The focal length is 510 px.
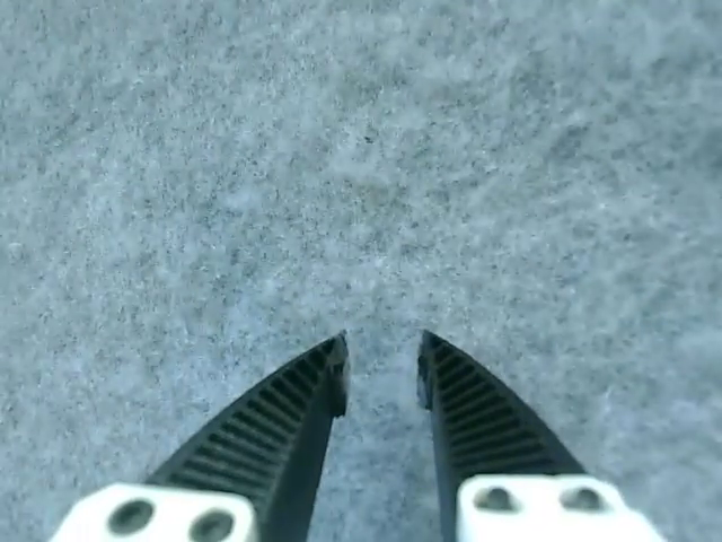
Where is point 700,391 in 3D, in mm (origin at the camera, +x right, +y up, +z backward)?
(69, -24, -103)

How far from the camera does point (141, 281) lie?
0.156 metres

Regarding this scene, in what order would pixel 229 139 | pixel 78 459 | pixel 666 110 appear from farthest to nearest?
1. pixel 78 459
2. pixel 229 139
3. pixel 666 110

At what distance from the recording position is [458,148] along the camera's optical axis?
0.390 feet

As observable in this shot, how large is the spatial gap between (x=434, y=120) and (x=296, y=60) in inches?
1.62

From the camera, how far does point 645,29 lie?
0.104 meters

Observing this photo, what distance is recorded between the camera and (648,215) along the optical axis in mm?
105

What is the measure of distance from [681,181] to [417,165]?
5.5cm

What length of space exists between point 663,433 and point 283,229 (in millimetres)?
100

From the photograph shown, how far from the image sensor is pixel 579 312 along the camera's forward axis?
111 mm

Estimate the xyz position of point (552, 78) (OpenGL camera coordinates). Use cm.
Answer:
(4.2, 4.1, -11.1)

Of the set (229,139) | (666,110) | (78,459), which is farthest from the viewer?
(78,459)

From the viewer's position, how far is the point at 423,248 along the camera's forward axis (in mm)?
123

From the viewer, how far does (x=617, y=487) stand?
0.359ft

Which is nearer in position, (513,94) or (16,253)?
(513,94)

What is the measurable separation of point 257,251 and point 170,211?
0.032 meters

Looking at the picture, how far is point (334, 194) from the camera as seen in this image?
0.429ft

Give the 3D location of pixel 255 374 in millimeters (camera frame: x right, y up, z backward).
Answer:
(-29, -29, -142)

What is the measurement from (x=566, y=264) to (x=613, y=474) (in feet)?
0.151

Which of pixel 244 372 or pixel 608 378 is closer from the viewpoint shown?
pixel 608 378

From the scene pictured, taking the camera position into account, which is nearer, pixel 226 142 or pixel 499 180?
pixel 499 180

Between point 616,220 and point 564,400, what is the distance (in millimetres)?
40

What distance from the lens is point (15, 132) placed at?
17.4 centimetres
